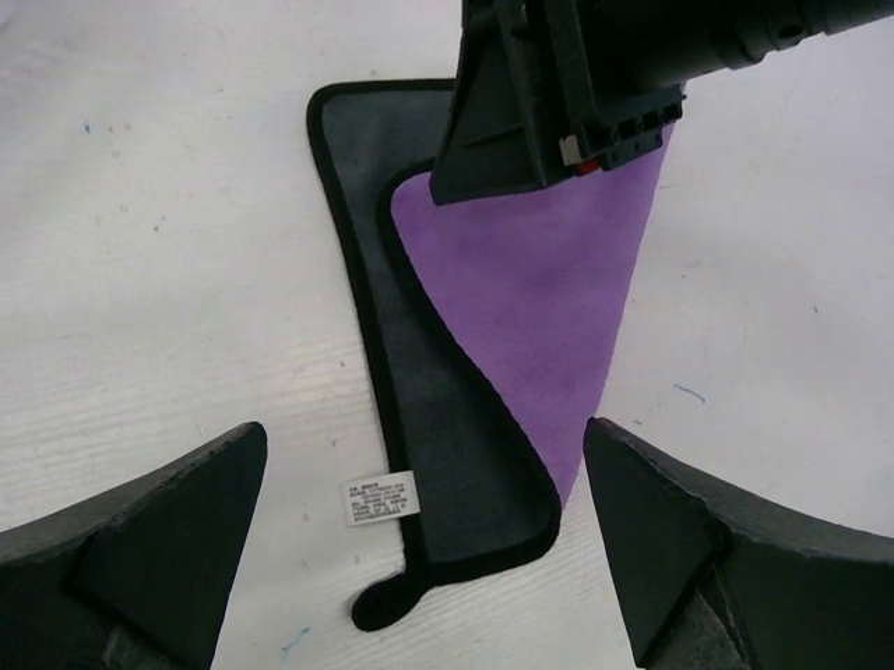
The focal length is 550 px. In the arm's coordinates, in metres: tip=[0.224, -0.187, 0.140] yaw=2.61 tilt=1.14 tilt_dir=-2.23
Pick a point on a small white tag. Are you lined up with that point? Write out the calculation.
Small white tag: at (377, 499)
Spot straight below the gripper: (365, 461)
Offset right in the picture ≈ 0.007 m
Offset up in the picture ≈ -0.018 m
Picture right, in the arm's axes = (cos(yaw), sin(yaw)) = (cos(2.61), sin(2.61)) = (-0.862, 0.507)
Picture up, in the arm's axes = (-sin(yaw), cos(yaw)) = (-0.507, -0.862)
Move = offset right * picture right + offset up * picture up = 0.007 * (-0.862, 0.507) + (-0.018) * (-0.507, -0.862) = (0.003, 0.019) m
Target = tip + move = (0.224, -0.187) + (0.003, 0.019) = (0.227, -0.168) m
Length of the move = sqrt(0.003^2 + 0.019^2) = 0.019 m
Lined up (within 0.02 m)? 0.019 < 0.02, so yes
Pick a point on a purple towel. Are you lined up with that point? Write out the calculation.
Purple towel: at (525, 272)
Spot straight below the gripper: (365, 461)
Offset right in the picture ≈ 0.091 m
Offset up in the picture ≈ 0.112 m
Picture right, in the arm's axes = (cos(yaw), sin(yaw)) = (cos(2.61), sin(2.61)) = (-0.862, 0.507)
Picture up, in the arm's axes = (-sin(yaw), cos(yaw)) = (-0.507, -0.862)
Move = offset right * picture right + offset up * picture up = 0.091 * (-0.862, 0.507) + 0.112 * (-0.507, -0.862) = (-0.135, -0.050) m
Target = tip + move = (0.224, -0.187) + (-0.135, -0.050) = (0.089, -0.237) m
Length of the move = sqrt((-0.135)^2 + (-0.050)^2) = 0.144 m
Lined up (within 0.02 m)? 0.144 >= 0.02, so no
